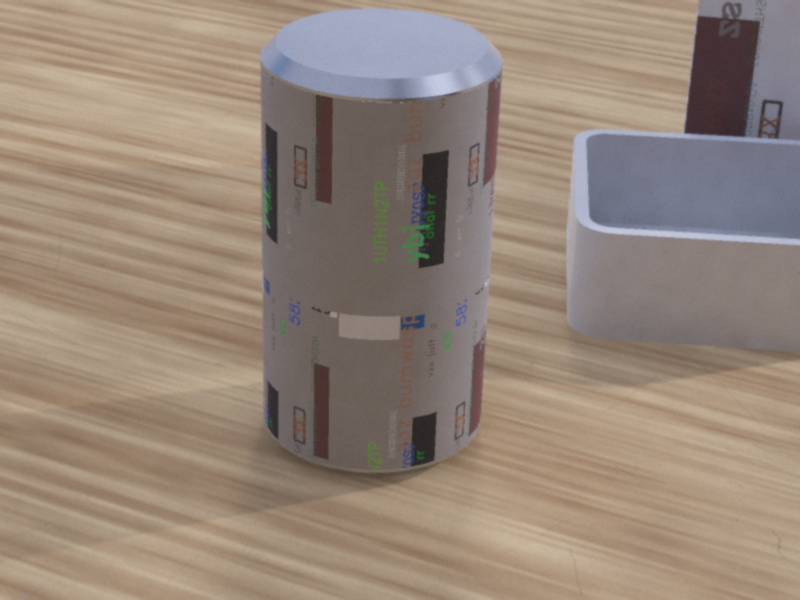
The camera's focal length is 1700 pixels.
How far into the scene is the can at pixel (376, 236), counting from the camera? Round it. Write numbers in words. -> forty-five centimetres
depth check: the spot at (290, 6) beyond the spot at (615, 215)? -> yes
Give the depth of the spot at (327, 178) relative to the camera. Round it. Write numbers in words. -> forty-five centimetres
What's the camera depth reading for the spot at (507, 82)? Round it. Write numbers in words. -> seventy-nine centimetres
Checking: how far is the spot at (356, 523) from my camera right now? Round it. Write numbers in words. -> forty-seven centimetres
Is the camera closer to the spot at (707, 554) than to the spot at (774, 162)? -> yes
